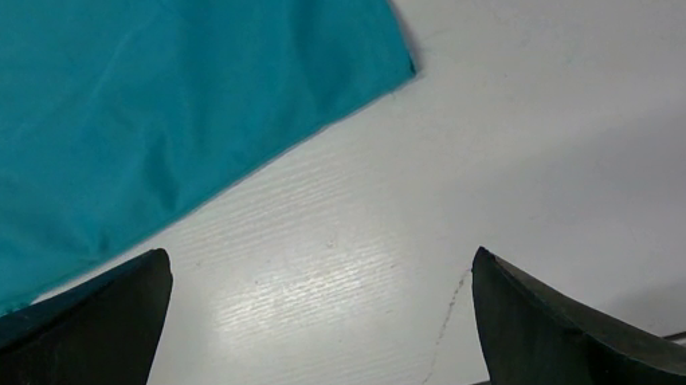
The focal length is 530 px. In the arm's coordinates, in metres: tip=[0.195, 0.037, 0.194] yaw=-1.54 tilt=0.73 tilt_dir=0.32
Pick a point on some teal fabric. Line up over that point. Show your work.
Teal fabric: pixel (116, 46)
Spot straight below the gripper: (409, 173)
Gap right in the picture ≈ -0.202 m
Gap up in the picture ≈ 0.083 m
Picture right, in the arm's axes = (cos(yaw), sin(yaw)) = (cos(-1.54), sin(-1.54)) = (0.031, -1.000)
Picture up, in the arm's axes = (-sin(yaw), cos(yaw)) = (1.000, 0.031)
Move = gap right × picture right + gap up × picture up = -0.202 × (0.031, -1.000) + 0.083 × (1.000, 0.031) = (0.077, 0.205) m
Target = tip + move = (0.195, 0.037) + (0.077, 0.205) = (0.272, 0.242) m
Distance to move = √(0.077² + 0.205²) = 0.219 m
Lined up already (within 0.02 m)? 0.219 ≥ 0.02, so no
